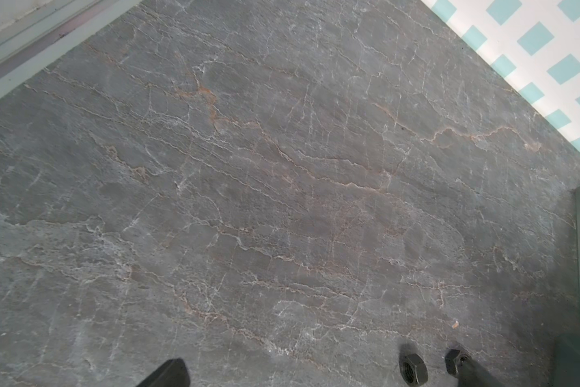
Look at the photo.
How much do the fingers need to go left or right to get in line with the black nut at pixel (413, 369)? right by 77 mm
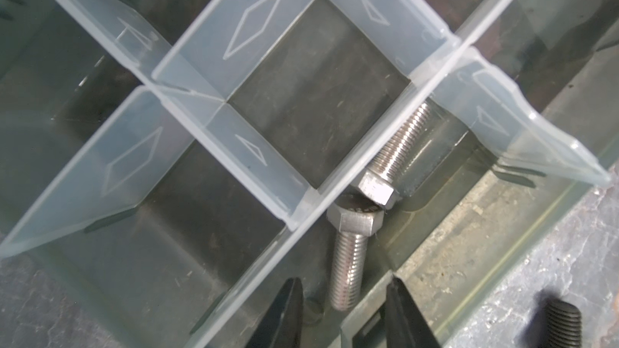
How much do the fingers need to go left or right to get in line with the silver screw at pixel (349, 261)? right by 5 mm
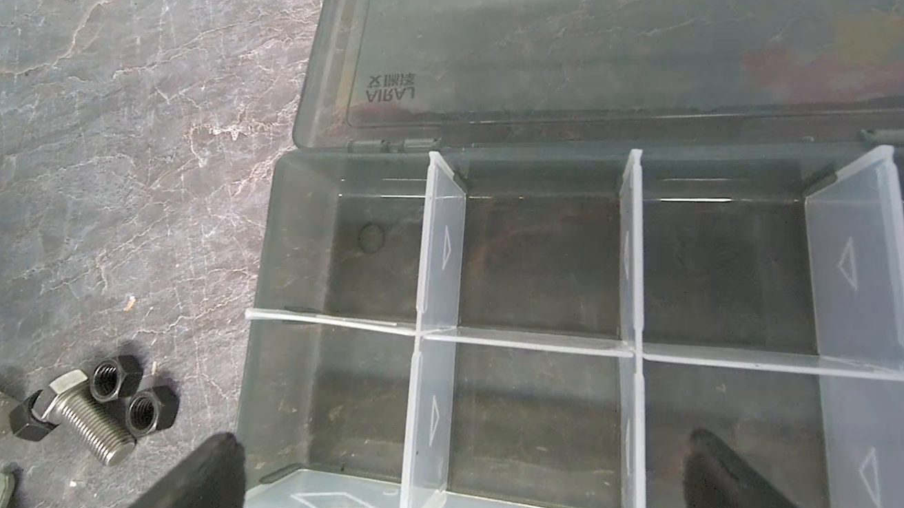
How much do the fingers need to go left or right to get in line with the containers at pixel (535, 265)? right by 35 mm
